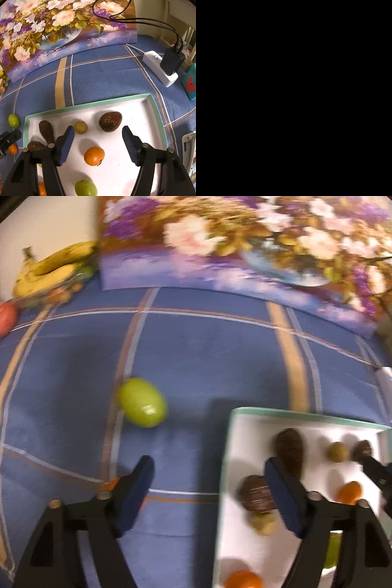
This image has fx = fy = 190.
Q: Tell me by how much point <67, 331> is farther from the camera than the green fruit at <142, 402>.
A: Approximately 0.065 m
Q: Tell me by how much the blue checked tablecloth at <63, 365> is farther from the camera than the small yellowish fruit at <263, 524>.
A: Approximately 0.071 m
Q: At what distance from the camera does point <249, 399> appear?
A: Approximately 0.192 m
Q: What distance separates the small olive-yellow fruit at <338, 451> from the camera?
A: Approximately 0.156 m
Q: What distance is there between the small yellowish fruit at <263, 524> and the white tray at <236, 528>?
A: Approximately 0.028 m
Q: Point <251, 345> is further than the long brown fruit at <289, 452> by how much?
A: Approximately 0.076 m
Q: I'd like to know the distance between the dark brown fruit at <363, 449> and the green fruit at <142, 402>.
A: Approximately 0.263 m
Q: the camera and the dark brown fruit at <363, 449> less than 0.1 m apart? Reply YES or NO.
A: NO
